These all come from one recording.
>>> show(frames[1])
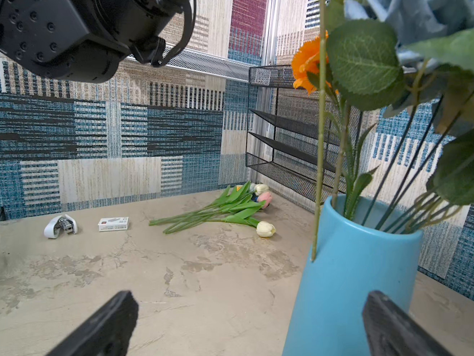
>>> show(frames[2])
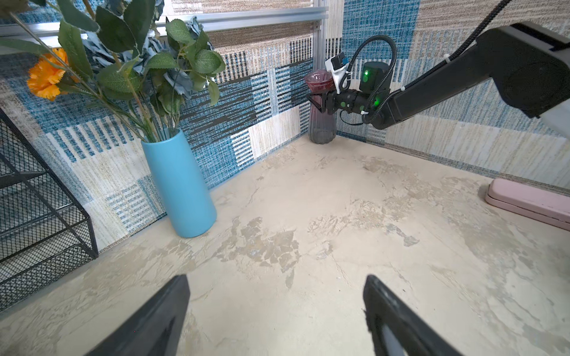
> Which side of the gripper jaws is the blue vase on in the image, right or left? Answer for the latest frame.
left
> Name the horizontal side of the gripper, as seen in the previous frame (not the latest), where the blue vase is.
right
